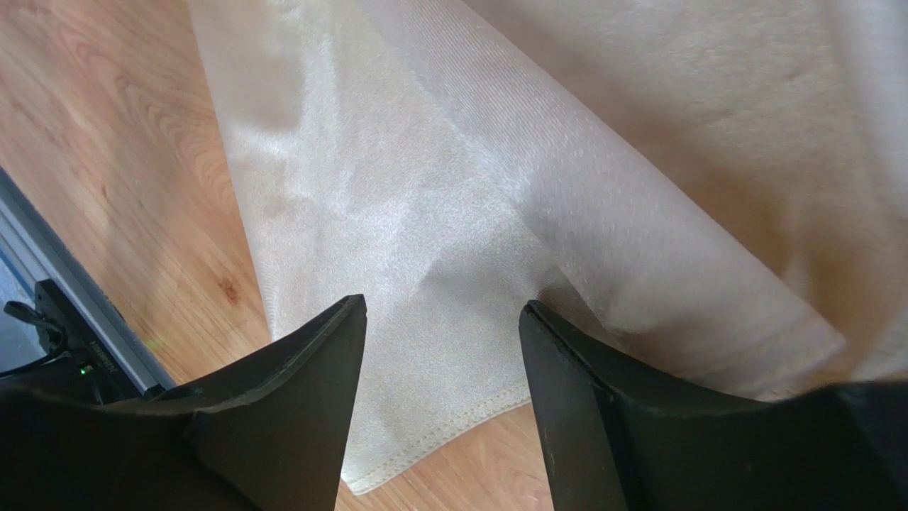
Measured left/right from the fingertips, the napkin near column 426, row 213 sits 7mm left.
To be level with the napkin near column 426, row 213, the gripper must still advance 32mm.
